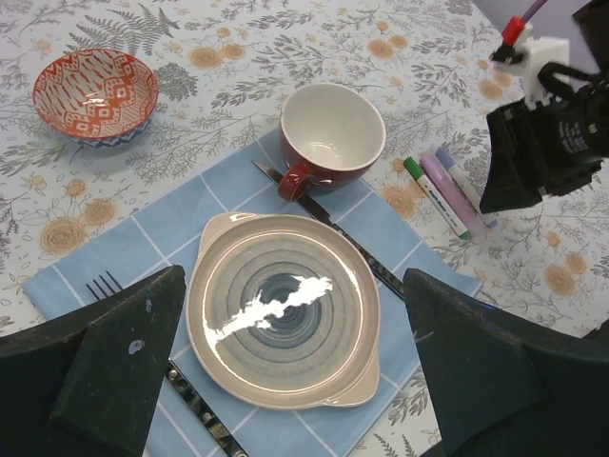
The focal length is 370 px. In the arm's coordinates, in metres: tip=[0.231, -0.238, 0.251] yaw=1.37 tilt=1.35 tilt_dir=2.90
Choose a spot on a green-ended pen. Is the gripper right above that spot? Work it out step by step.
Green-ended pen: at (415, 170)
Going straight down, the gripper lands at: (245, 357)
Gap right in the image ≈ 0.194 m
Gap up in the image ≈ 0.229 m
Image right, in the arm's axes = (cos(yaw), sin(yaw)) = (cos(1.37), sin(1.37)) = (0.199, 0.980)
Image up, in the arm's axes = (-sin(yaw), cos(yaw)) = (-0.980, 0.199)
Move = gap right · image right + gap up · image up = 0.194 · (0.199, 0.980) + 0.229 · (-0.980, 0.199) = (-0.186, 0.236) m
Target = tip + move = (0.231, -0.238) + (-0.186, 0.236) = (0.045, -0.002) m
Distance to move = √((-0.186)² + 0.236²) = 0.300 m
Lined up (within 0.02 m)? 0.300 ≥ 0.02, so no
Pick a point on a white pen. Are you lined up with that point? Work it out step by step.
White pen: at (442, 154)
Going straight down, the gripper lands at: (245, 357)
Gap right in the image ≈ 0.242 m
Gap up in the image ≈ 0.266 m
Image right, in the arm's axes = (cos(yaw), sin(yaw)) = (cos(1.37), sin(1.37)) = (0.199, 0.980)
Image up, in the arm's axes = (-sin(yaw), cos(yaw)) = (-0.980, 0.199)
Move = gap right · image right + gap up · image up = 0.242 · (0.199, 0.980) + 0.266 · (-0.980, 0.199) = (-0.213, 0.290) m
Target = tip + move = (0.231, -0.238) + (-0.213, 0.290) = (0.018, 0.052) m
Distance to move = √((-0.213)² + 0.290²) = 0.360 m
Lined up (within 0.02 m)? 0.360 ≥ 0.02, so no
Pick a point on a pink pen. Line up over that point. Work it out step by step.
Pink pen: at (439, 175)
Going straight down, the gripper lands at: (245, 357)
Gap right in the image ≈ 0.219 m
Gap up in the image ≈ 0.219 m
Image right, in the arm's axes = (cos(yaw), sin(yaw)) = (cos(1.37), sin(1.37)) = (0.199, 0.980)
Image up, in the arm's axes = (-sin(yaw), cos(yaw)) = (-0.980, 0.199)
Move = gap right · image right + gap up · image up = 0.219 · (0.199, 0.980) + 0.219 · (-0.980, 0.199) = (-0.171, 0.258) m
Target = tip + move = (0.231, -0.238) + (-0.171, 0.258) = (0.060, 0.020) m
Distance to move = √((-0.171)² + 0.258²) = 0.310 m
Lined up to begin with (within 0.02 m)? 0.310 ≥ 0.02, so no
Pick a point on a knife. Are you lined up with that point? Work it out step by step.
Knife: at (311, 207)
Going straight down, the gripper lands at: (245, 357)
Gap right in the image ≈ 0.062 m
Gap up in the image ≈ 0.165 m
Image right, in the arm's axes = (cos(yaw), sin(yaw)) = (cos(1.37), sin(1.37)) = (0.199, 0.980)
Image up, in the arm's axes = (-sin(yaw), cos(yaw)) = (-0.980, 0.199)
Move = gap right · image right + gap up · image up = 0.062 · (0.199, 0.980) + 0.165 · (-0.980, 0.199) = (-0.149, 0.094) m
Target = tip + move = (0.231, -0.238) + (-0.149, 0.094) = (0.082, -0.144) m
Distance to move = √((-0.149)² + 0.094²) = 0.176 m
Lined up (within 0.02 m)? 0.176 ≥ 0.02, so no
